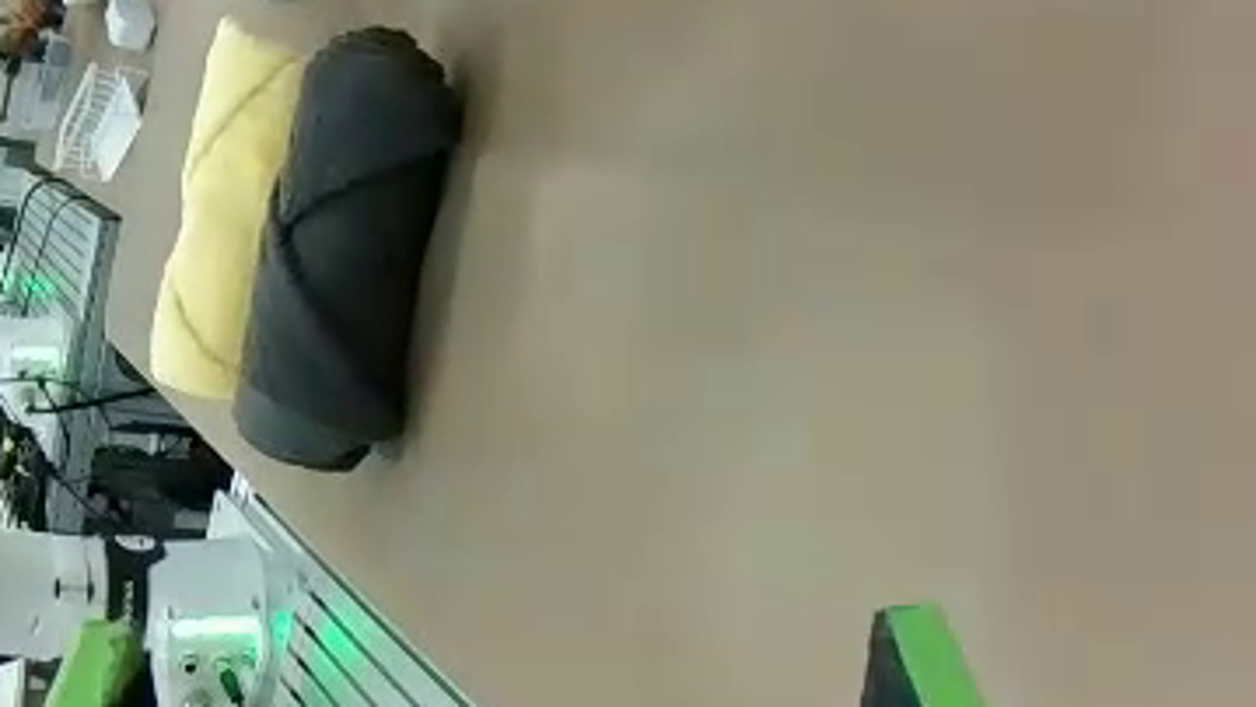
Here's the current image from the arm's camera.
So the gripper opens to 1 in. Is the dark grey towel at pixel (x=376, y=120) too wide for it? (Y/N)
Y
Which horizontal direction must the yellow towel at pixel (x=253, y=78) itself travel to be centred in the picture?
right
